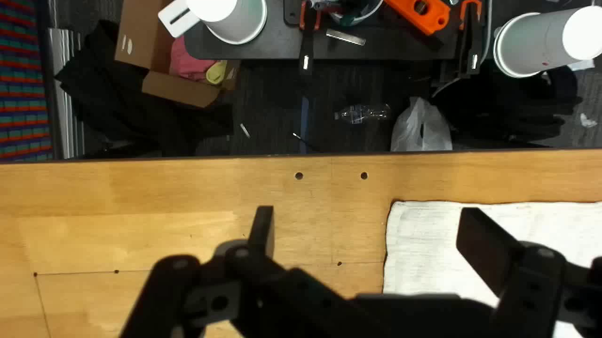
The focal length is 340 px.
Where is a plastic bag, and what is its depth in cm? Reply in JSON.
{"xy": [423, 118], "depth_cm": 122.6}
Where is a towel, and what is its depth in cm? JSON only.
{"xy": [427, 268], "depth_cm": 45.8}
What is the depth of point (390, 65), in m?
1.34
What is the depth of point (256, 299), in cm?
9.9
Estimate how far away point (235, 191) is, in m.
0.44
